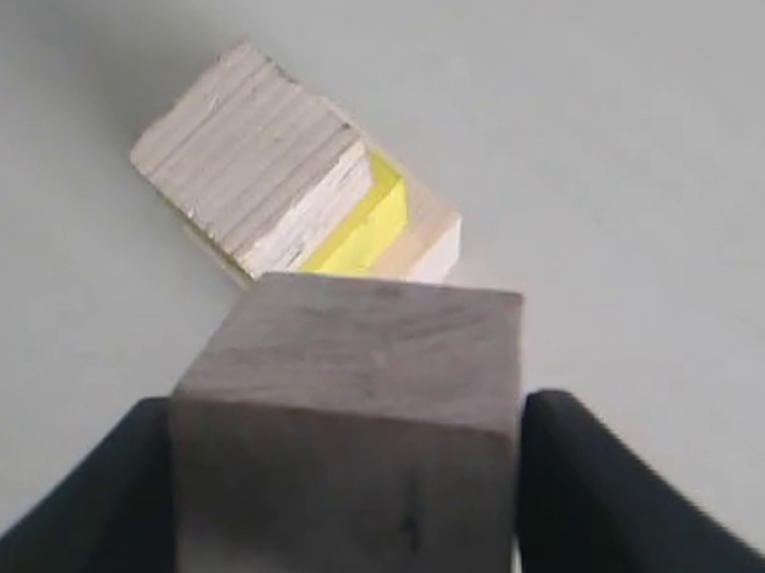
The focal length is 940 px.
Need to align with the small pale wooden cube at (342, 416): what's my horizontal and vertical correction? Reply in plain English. Needs 0.1 inches to the left and 0.7 inches up to point at the small pale wooden cube at (342, 416).
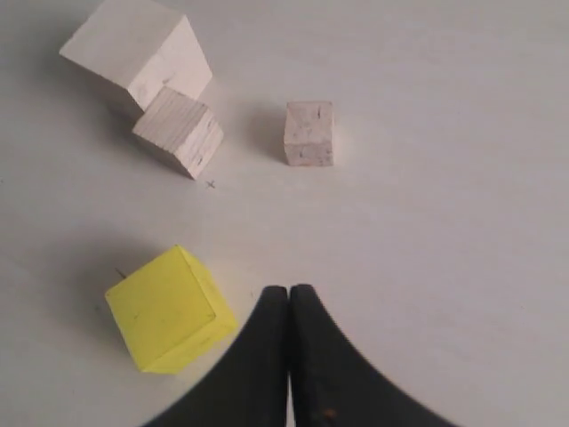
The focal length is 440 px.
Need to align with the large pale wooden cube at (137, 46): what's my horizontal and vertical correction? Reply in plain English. Needs 4.6 inches to the left and 2.4 inches up to point at the large pale wooden cube at (137, 46).
